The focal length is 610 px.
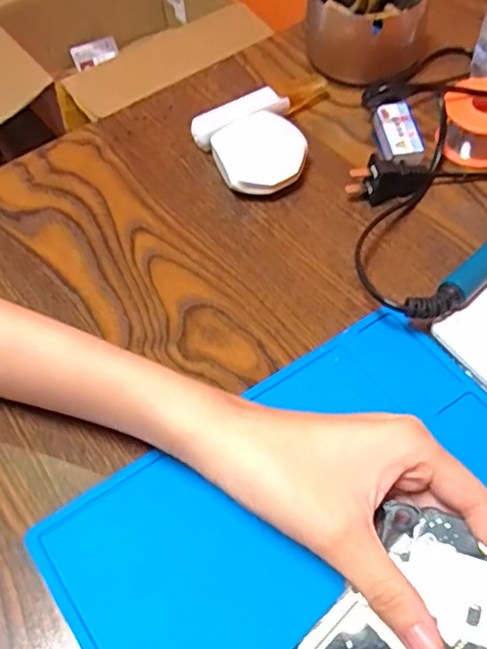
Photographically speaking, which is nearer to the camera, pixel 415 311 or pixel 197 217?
pixel 415 311

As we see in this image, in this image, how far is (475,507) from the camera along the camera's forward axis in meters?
0.234

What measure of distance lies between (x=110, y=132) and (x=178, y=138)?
0.050m

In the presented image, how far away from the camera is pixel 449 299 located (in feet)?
1.059

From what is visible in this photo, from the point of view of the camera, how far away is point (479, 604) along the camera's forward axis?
0.218m

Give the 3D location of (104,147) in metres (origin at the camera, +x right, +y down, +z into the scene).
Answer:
(-0.097, -0.123, 0.452)

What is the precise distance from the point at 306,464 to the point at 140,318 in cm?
16.0

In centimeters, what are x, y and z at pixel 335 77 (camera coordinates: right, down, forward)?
(7.1, -18.5, 48.2)

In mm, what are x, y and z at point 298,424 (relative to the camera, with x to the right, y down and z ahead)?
(23, 42, 249)

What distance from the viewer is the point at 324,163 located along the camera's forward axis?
0.428m

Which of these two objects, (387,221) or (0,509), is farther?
(387,221)

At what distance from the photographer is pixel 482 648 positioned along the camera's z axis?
0.692 feet

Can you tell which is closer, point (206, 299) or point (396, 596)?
point (396, 596)

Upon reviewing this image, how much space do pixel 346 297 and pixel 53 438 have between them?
0.593 ft

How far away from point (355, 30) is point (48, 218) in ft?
0.843

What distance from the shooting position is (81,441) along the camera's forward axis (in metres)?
0.314

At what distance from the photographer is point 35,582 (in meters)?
0.275

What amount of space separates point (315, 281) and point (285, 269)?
0.021 meters

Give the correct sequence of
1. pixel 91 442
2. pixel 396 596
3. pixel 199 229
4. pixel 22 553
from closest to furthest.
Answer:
pixel 396 596
pixel 22 553
pixel 91 442
pixel 199 229

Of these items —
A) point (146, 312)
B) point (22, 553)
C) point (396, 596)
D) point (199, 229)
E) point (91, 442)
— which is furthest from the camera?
point (199, 229)

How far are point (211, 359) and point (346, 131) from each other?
8.39 inches

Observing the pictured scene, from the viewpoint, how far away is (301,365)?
12.93 inches

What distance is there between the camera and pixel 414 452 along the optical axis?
0.231 meters
